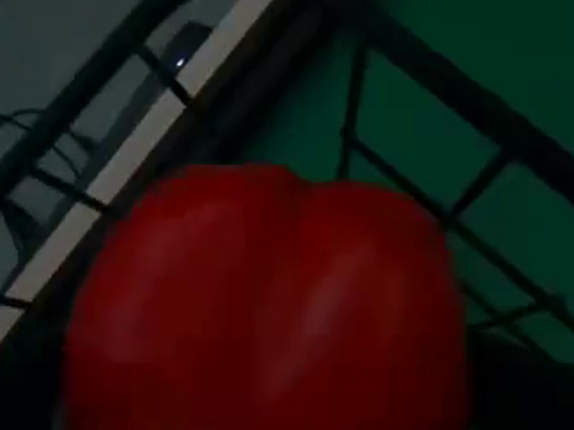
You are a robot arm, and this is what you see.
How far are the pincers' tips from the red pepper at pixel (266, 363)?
0.024 meters
